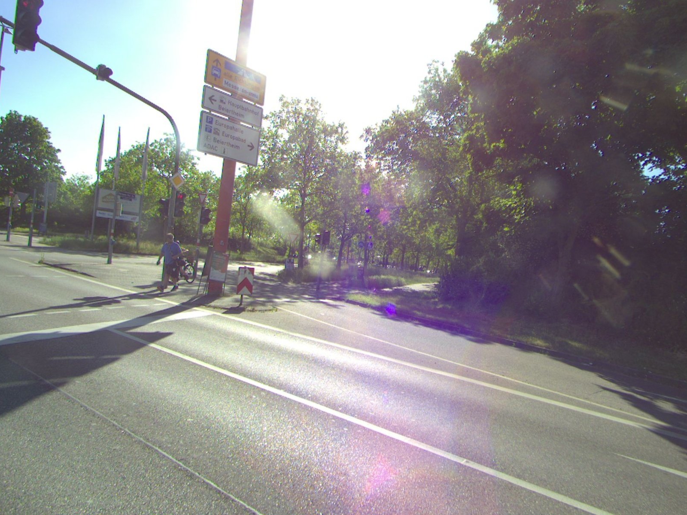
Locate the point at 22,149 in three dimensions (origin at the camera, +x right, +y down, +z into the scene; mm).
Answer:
(-39618, -12864, 55491)

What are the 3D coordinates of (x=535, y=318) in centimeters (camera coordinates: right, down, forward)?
(637, 195, 1366)

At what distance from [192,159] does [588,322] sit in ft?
120

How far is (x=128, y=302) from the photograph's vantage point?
1042 cm

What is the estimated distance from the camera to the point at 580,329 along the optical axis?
12088 mm

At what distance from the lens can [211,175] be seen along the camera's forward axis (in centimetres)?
7896

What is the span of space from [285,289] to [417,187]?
57.7 feet

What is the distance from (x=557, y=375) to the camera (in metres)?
7.79

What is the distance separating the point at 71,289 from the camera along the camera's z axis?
1155cm

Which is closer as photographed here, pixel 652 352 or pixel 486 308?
pixel 652 352

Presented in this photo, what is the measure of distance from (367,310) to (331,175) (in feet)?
64.3

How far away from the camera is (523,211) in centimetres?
1301

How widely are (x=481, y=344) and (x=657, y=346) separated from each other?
4.85 m

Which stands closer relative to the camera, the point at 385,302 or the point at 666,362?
the point at 666,362

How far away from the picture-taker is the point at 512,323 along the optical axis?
13.5 metres

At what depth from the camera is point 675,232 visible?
562 inches

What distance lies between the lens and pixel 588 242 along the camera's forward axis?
15688 mm

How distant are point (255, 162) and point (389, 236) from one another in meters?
17.4

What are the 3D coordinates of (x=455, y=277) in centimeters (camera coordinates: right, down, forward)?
(492, 82, 1824)

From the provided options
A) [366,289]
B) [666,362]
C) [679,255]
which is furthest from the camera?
[366,289]

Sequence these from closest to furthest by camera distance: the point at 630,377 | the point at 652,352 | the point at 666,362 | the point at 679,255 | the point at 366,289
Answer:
the point at 630,377
the point at 666,362
the point at 652,352
the point at 679,255
the point at 366,289

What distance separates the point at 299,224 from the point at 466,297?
71.3 ft

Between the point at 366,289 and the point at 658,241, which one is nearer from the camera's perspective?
the point at 658,241
